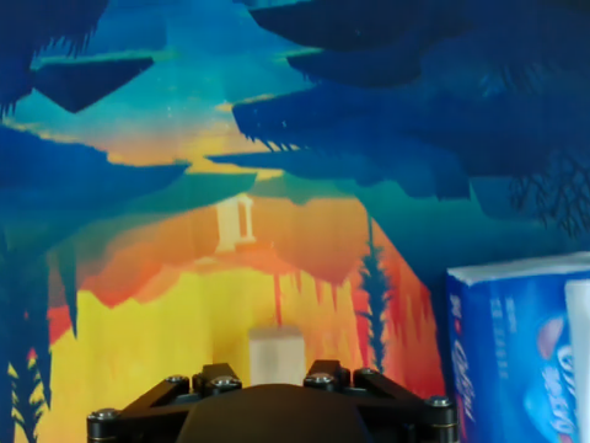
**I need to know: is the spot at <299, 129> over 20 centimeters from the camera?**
Yes.

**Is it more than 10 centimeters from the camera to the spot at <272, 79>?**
Yes.

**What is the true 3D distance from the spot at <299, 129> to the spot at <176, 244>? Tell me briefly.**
~9.6 centimeters

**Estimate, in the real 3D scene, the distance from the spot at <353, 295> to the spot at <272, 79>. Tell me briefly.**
I get 13.3 centimeters.

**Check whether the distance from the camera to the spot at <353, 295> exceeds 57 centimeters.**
No.

